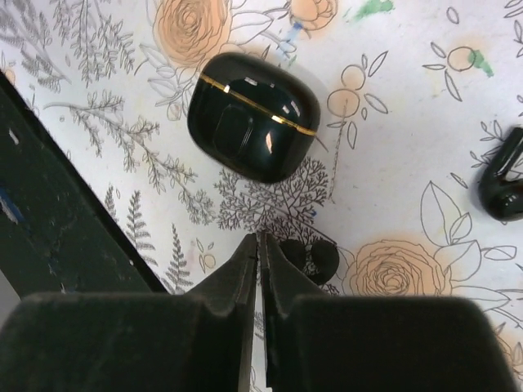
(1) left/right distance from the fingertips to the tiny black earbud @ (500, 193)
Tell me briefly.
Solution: Close to 80 mm right.
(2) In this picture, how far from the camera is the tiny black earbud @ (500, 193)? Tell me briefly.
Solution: I'd say 105 mm.
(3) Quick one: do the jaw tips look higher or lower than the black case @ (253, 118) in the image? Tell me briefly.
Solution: In the image, the jaw tips appear lower than the black case @ (253, 118).
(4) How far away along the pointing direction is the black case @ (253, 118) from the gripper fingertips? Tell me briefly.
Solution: Something like 18 mm.
